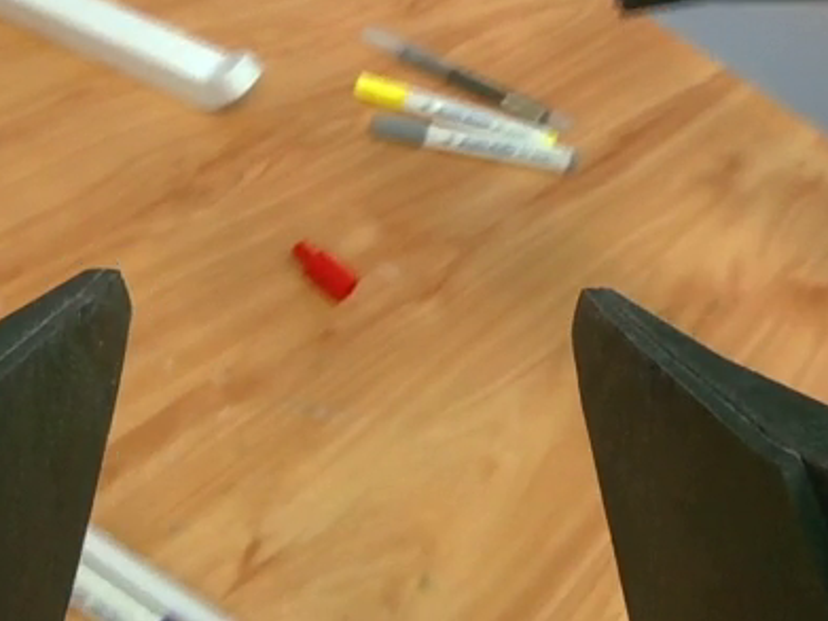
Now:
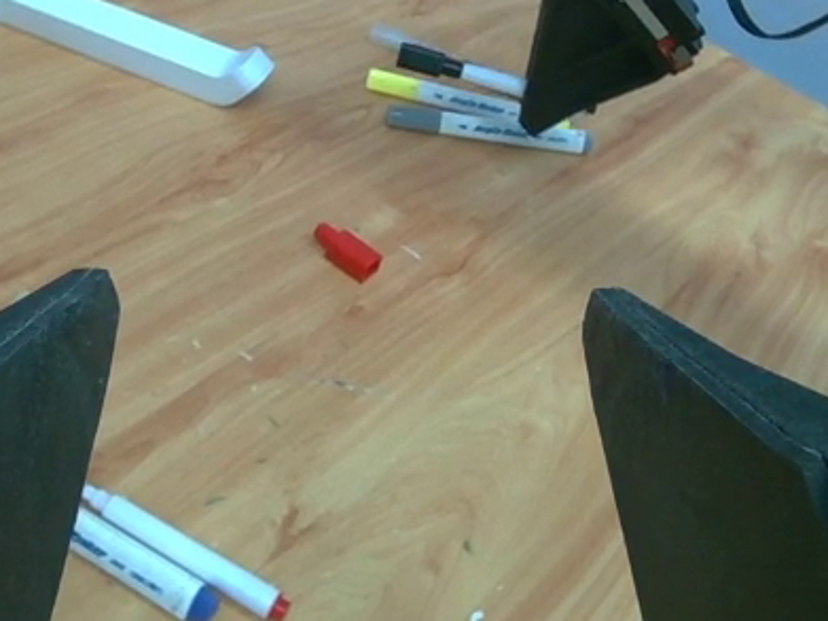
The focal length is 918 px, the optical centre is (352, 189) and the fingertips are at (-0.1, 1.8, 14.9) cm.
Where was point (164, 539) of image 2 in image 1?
[123, 569]
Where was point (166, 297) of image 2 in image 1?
[140, 314]
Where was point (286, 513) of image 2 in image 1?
[248, 545]
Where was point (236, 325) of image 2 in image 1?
[208, 346]
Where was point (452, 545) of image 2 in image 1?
[409, 582]
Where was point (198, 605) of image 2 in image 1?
out of view
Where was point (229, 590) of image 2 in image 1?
out of view
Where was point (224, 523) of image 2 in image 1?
[186, 553]
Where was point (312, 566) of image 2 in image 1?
[270, 600]
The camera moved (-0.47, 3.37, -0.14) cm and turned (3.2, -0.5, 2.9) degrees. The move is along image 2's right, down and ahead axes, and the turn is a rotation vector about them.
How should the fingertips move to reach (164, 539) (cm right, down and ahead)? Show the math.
Match in image 1: (123, 569)
Lens distortion: small
Corrected for the turn = (123, 569) rotated by (-3.2, 0.5, -2.9) degrees = (147, 641)
Parallax in y = 641 - 539 = 102 px
Pixels from centre = 641 - 189 = 452 px
Depth = (focal length · move down - pixels from centre · move ahead) / parallax = (918 · 3.37 - 452 · (-0.14)) / 102 = (3093.66 - (-63.28)) / 102 = 3156.94 / 102 = 31.0 cm
Right of the camera = (x - centre x) · depth / focal length = (164 - 352) · 31.0 / 918 = -6.3 cm
Down from the camera = (y - centre y) · depth / focal length = (539 - 189) · 31.0 / 918 = 11.8 cm
From the fingertips = (right, down, depth) - fingertips = (-6.3, 11.8, 31.0) - (-0.1, 1.8, 14.9) = (-6.2, 10.0, 16.1) cm
Between the fingers? no
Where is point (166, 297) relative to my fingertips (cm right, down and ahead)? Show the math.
Match in image 1: (140, 314)
Lens distortion: small
Corrected for the turn = (140, 314) rotated by (-3.2, 0.5, -2.9) degrees = (154, 377)
Parallax in y = 377 - 297 = 80 px
Pixels from centre = 377 - 189 = 188 px
Depth = (focal length · move down - pixels from centre · move ahead) / parallax = (918 · 3.37 - 188 · (-0.14)) / 80 = (3093.66 - (-26.32)) / 80 = 3119.98 / 80 = 39.0 cm
Right of the camera = (x - centre x) · depth / focal length = (166 - 352) · 39.0 / 918 = -7.9 cm
Down from the camera = (y - centre y) · depth / focal length = (297 - 189) · 39.0 / 918 = 4.6 cm
From the fingertips = (right, down, depth) - fingertips = (-7.9, 4.6, 39.0) - (-0.1, 1.8, 14.9) = (-7.8, 2.8, 24.1) cm
Between the fingers? no
